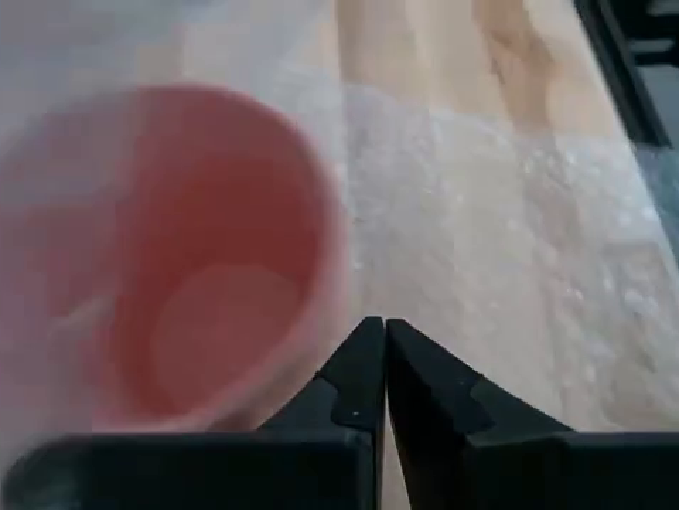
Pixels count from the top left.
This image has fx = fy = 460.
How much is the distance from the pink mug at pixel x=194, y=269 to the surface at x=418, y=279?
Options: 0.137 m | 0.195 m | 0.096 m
0.096 m

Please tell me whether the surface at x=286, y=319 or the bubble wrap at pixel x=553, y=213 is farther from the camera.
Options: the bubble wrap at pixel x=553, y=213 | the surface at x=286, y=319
the bubble wrap at pixel x=553, y=213

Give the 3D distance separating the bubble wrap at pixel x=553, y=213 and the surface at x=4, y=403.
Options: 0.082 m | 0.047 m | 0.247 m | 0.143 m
0.247 m

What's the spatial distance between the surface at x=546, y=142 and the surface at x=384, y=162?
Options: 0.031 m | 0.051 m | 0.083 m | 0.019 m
0.083 m

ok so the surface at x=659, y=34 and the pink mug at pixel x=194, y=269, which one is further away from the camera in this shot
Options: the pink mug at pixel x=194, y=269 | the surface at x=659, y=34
the surface at x=659, y=34

